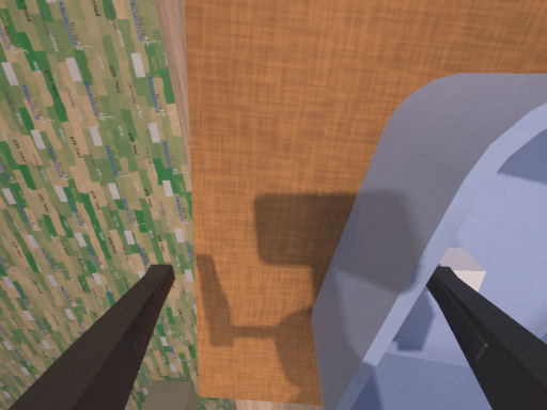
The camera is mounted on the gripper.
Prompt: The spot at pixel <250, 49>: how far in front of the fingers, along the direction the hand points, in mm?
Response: 47 millimeters

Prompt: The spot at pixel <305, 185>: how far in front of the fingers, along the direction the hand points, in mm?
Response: 44 millimeters

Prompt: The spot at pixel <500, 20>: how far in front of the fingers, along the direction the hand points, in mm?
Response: 47 millimeters

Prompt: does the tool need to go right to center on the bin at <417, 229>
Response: Yes

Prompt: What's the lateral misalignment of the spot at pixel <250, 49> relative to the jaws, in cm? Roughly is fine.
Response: Left 2 centimeters

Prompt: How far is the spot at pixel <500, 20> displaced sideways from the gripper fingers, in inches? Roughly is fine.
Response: Right 3 inches

